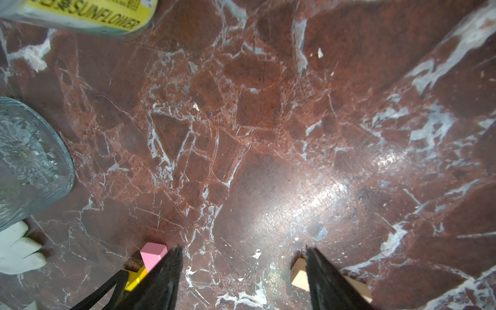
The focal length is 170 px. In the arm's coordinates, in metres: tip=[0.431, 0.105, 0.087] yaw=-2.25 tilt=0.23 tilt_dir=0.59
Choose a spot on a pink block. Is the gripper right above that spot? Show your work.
Pink block: pixel (154, 251)
Going straight down, the gripper lands at: (263, 176)
Gap right in the picture: about -0.137 m
Gap up in the picture: about -0.114 m
Picture right, in the arm's axes = (cos(yaw), sin(yaw)) = (cos(-2.25), sin(-2.25)) = (-0.628, -0.778)
Picture up, in the arm's axes = (-sin(yaw), cos(yaw)) = (0.778, -0.628)
Move = gap right * picture right + gap up * picture up = -0.137 * (-0.628, -0.778) + (-0.114) * (0.778, -0.628) = (-0.003, 0.178) m
Target = tip + move = (0.431, 0.105) + (-0.003, 0.178) = (0.428, 0.283) m
Distance to move = sqrt((-0.003)^2 + 0.178^2) = 0.178 m
Lined up (within 0.02 m)? 0.178 >= 0.02, so no
